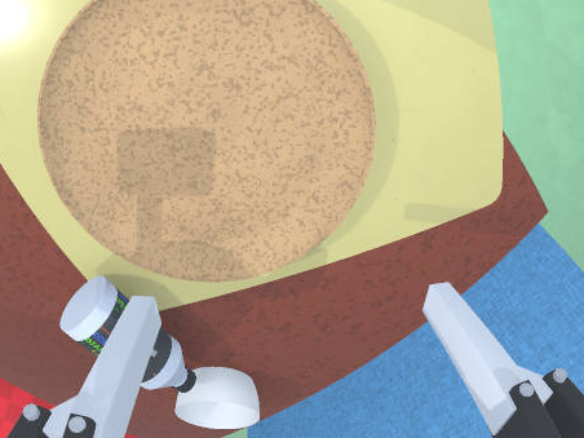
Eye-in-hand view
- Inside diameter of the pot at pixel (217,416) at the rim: 106 millimeters
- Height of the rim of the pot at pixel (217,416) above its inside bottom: 47 millimeters
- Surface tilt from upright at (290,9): 61°
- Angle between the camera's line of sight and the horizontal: 55°
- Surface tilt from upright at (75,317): 0°
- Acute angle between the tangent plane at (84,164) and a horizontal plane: 20°
